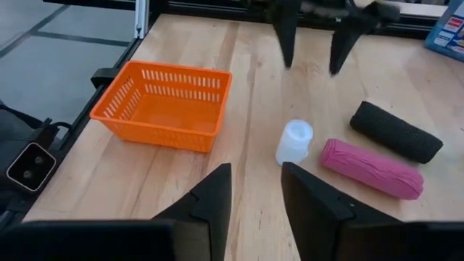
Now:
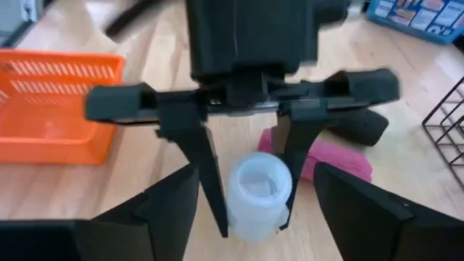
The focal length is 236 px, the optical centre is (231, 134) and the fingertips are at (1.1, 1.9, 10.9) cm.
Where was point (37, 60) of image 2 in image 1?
[162, 70]
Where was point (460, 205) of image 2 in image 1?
out of view
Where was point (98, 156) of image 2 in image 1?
[209, 147]
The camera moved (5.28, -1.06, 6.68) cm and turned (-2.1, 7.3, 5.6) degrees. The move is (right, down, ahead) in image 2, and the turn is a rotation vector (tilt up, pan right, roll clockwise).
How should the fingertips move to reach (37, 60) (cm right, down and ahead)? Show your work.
Same point in image 1: (162, 70)
Lens distortion: small
With the camera's turn undone = (162, 70) rotated by (2.1, -7.3, -5.6) degrees = (120, 66)
Shift in x = 120 − 37 = 83 px
Pixels from centre = 120 − 231 = -111 px
Depth = (focal length × move right − pixels from centre × move ahead) / shift = (236 × 5.28 − (-111) × 6.68) / 83 = (1246.08 − (-741.48)) / 83 = 1987.56 / 83 = 23.9 cm
Right of the camera ≈ -19.9 cm
Down from the camera ≈ -7.6 cm
Offset = (right, down, depth) − fingertips = (-19.9, -7.6, 23.9) − (1.1, 1.9, 10.9) = (-21.0, -9.5, 13.0) cm
Would closing now pinch that exact spot? no
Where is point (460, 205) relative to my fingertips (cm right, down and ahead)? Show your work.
Same point in image 1: out of view, so can't triangulate
Depth by eye ≈ 23.4 cm
Right of the camera ≈ 22.9 cm
Down from the camera ≈ 7.1 cm
Offset = (right, down, depth) − fingertips = (22.9, 7.1, 23.4) − (1.1, 1.9, 10.9) = (21.8, 5.2, 12.5) cm
Would closing now pinch that exact spot? no
